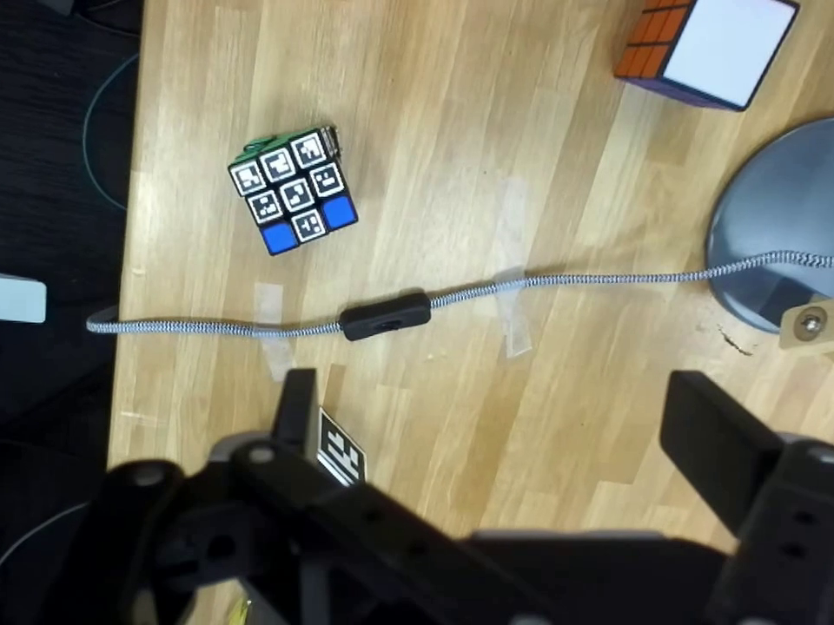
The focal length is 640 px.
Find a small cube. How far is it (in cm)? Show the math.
Location: (287, 174)
Edge pixels: (277, 137), (311, 240)
Span in the image = √((311 - 277)² + (240 - 137)²) = 108 px
Physical span ≈ 5.8 cm
Distance = focal length · physical span / span in the image = 640 · 5.8 / 108 = 34.4 cm
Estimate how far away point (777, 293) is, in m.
0.430
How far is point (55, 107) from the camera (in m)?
1.050
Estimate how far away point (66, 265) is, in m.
1.147
